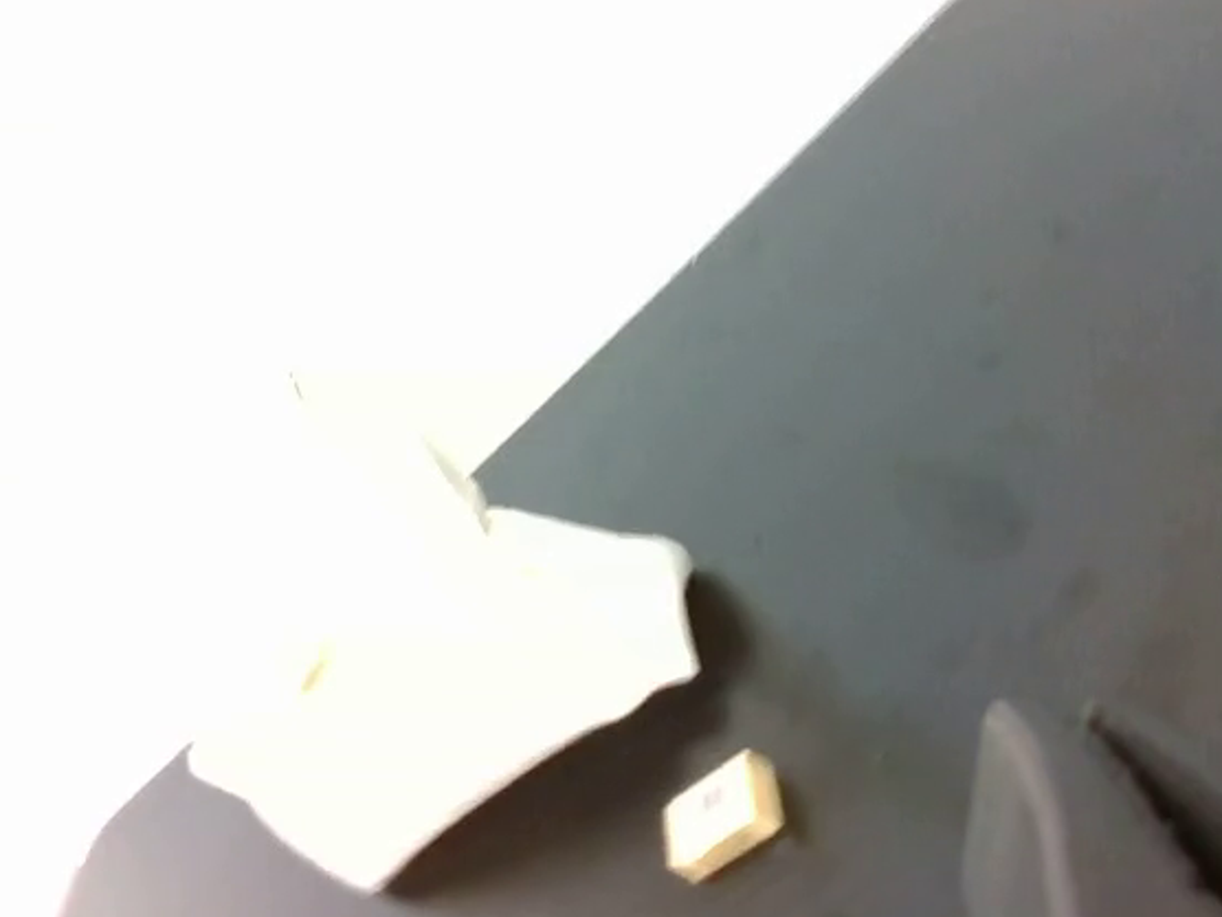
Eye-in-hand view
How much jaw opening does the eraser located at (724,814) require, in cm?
Maybe 2.7cm.
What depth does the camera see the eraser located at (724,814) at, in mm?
Estimated at 402mm.
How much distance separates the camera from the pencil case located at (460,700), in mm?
About 485mm from the camera.
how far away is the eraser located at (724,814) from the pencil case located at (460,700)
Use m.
0.119m
